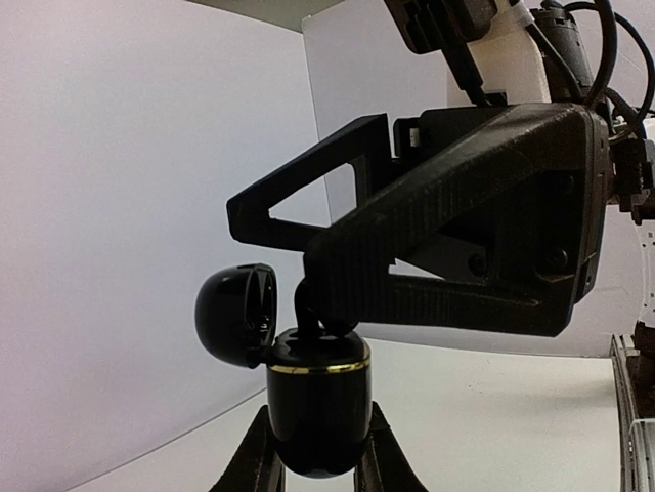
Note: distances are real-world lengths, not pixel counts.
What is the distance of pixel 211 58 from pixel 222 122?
15.4 cm

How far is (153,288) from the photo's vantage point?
58.1 cm

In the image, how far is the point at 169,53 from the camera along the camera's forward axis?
1.971 ft

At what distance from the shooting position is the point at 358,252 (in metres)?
0.07

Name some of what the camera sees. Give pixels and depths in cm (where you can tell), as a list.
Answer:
- charging case (317,405): 6.2 cm
- black earbud (305,305)
- hinged lid (233,313): 6.8 cm

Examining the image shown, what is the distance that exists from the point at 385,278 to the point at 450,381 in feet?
2.26

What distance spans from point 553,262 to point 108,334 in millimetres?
618

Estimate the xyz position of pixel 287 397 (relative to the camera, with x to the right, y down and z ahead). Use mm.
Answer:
(-6, 30, 63)

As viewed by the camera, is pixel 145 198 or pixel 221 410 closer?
pixel 145 198

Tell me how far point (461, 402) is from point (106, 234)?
69.7cm

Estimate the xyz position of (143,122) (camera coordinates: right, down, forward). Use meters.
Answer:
(-0.323, -0.218, 0.568)

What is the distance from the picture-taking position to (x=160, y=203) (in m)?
0.60

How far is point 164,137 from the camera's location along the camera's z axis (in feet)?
1.98

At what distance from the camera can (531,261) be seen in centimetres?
8.2

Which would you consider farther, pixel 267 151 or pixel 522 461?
pixel 267 151

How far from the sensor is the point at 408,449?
0.47 metres

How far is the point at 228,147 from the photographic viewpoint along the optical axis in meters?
0.73
